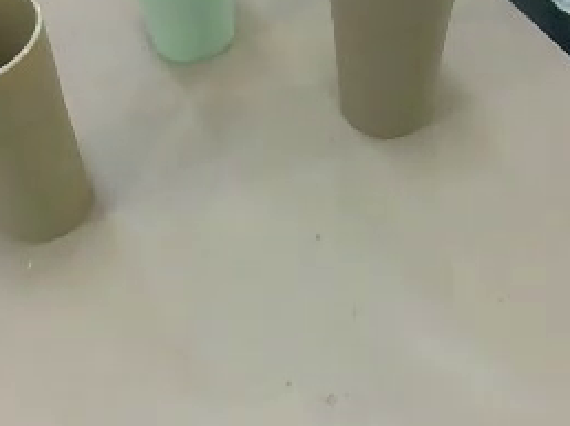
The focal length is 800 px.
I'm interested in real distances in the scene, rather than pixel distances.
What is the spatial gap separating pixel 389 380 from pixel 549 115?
241 mm

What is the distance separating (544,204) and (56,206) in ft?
1.06

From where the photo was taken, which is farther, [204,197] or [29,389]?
[204,197]

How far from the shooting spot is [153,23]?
587mm

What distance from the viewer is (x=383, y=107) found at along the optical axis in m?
0.52

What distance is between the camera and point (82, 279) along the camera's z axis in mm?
500

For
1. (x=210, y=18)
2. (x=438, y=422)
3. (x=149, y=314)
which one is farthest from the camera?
(x=210, y=18)

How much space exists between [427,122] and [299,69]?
4.29 inches

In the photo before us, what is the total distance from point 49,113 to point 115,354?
150 mm

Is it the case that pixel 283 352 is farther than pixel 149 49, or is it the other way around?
pixel 149 49

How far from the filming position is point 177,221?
1.711ft

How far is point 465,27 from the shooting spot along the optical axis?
2.026 feet

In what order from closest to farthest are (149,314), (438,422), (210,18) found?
(438,422) → (149,314) → (210,18)

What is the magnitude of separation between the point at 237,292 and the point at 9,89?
0.19 meters

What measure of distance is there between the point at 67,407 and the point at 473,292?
256 millimetres

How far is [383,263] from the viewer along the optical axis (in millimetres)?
495

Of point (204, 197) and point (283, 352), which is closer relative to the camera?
point (283, 352)

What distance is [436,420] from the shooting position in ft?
1.42

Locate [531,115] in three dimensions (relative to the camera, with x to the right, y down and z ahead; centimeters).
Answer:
(18.1, -7.1, 56.1)

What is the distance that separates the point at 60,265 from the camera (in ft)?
1.66

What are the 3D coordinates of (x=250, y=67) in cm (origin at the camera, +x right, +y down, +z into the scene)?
(-2.6, -11.2, 60.2)

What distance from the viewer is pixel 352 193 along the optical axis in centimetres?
52.7

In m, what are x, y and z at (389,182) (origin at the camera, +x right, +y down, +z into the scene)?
(0.071, -0.021, 0.532)
